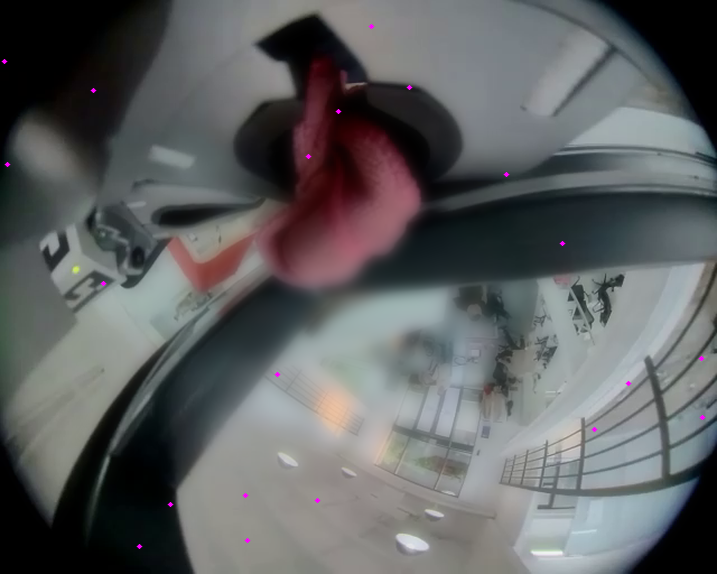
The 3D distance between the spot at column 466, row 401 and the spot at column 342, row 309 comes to 6.8 m.
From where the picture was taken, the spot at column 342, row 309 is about 3.1 m away.
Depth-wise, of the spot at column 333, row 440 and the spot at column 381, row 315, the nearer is the spot at column 381, row 315.
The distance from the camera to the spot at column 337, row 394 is 5.8 m.
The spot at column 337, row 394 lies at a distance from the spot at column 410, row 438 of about 3.7 m.
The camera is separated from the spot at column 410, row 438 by 5.5 m.
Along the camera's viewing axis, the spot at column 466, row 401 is 5.5 m out.
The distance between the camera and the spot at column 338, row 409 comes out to 5.8 m.
